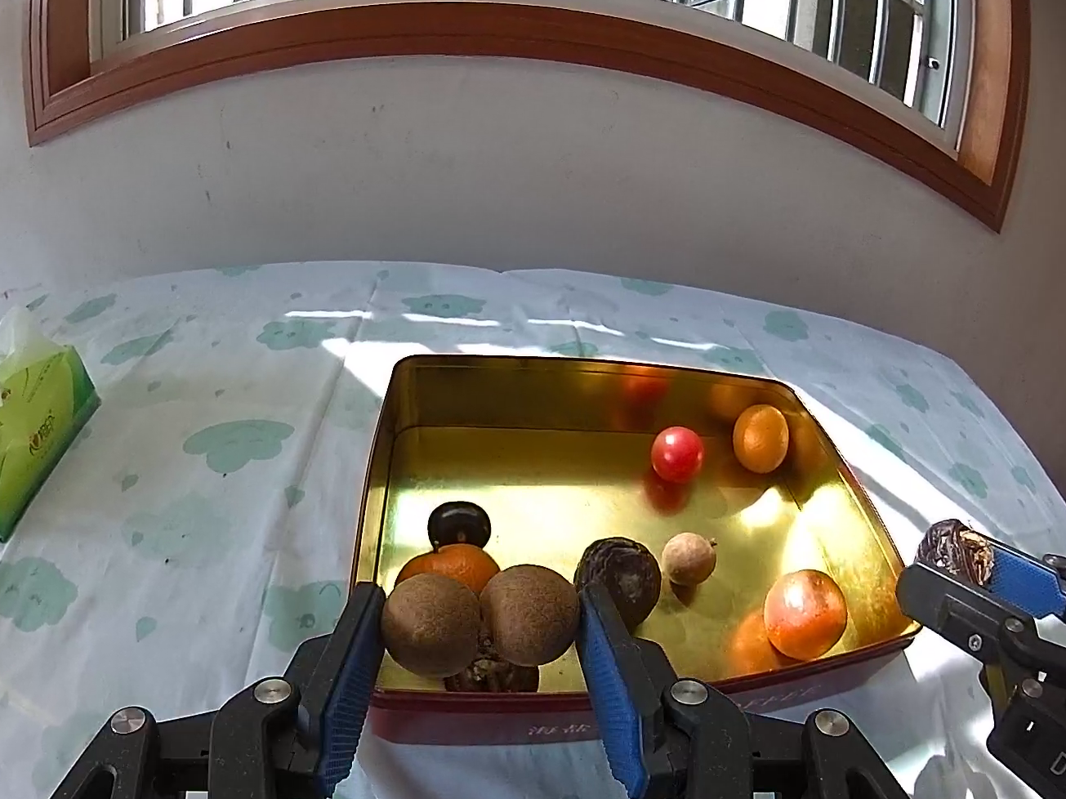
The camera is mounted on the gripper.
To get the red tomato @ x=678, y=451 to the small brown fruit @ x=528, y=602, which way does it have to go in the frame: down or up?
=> Down
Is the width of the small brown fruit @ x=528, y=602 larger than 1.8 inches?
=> No
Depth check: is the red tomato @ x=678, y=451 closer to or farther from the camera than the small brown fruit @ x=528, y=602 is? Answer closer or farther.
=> Farther
